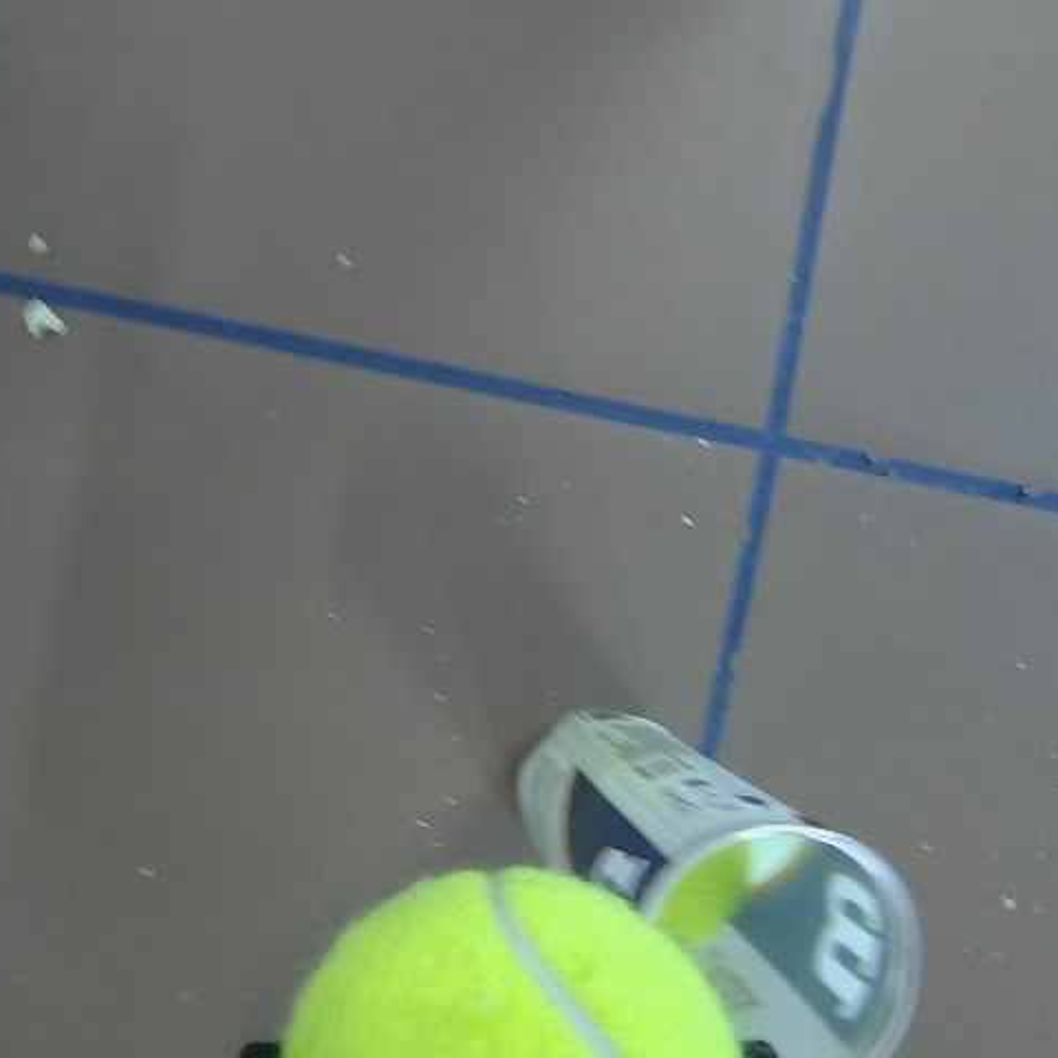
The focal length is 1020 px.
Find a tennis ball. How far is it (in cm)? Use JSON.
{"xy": [510, 964], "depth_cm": 14.7}
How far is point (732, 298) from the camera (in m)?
0.48
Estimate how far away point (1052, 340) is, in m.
0.50
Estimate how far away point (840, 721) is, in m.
0.49
